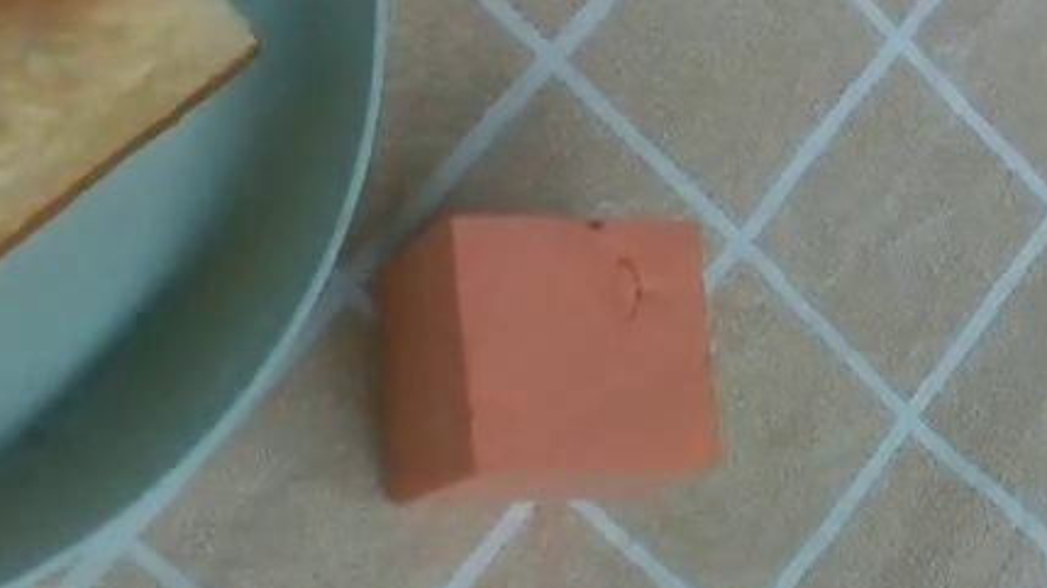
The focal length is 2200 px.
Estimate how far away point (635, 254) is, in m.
0.296
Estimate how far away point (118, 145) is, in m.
0.285
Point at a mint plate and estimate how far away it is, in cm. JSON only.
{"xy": [294, 223], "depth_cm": 29.5}
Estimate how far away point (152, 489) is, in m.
0.278
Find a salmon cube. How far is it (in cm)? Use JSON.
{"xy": [550, 352], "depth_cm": 28.9}
